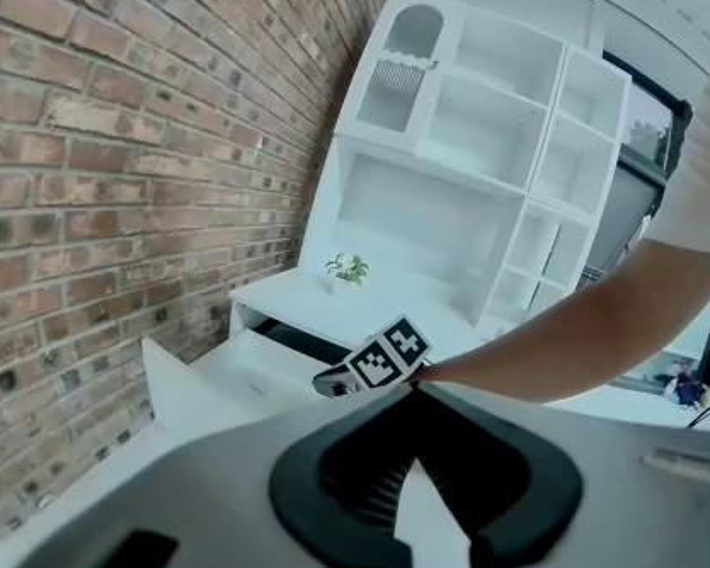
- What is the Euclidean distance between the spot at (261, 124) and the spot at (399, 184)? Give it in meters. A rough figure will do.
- I'd say 0.61 meters.
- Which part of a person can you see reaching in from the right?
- A bare arm with a light-coloured sleeve reaches in from the right.
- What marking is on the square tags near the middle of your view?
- Black-and-white blocky patterns
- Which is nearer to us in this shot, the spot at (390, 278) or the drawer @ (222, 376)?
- The drawer @ (222, 376) sits closer.
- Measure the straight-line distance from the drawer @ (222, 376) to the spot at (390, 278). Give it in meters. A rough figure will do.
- The distance is about 0.73 meters.
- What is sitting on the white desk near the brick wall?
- A small green potted plant
